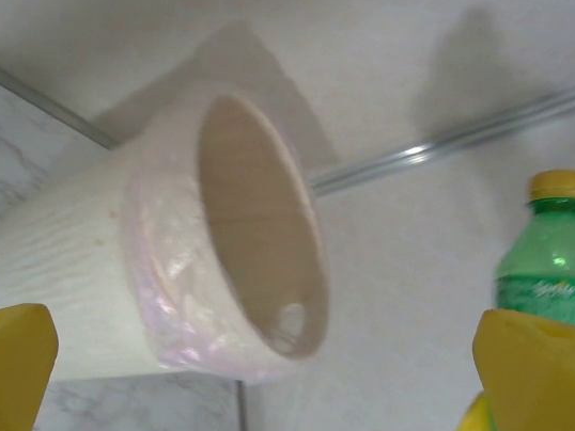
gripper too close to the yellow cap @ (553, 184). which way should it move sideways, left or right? left
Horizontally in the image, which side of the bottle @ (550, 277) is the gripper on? left
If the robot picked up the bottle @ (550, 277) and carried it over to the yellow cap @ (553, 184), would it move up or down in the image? up
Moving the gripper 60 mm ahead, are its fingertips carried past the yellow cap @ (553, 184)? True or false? false
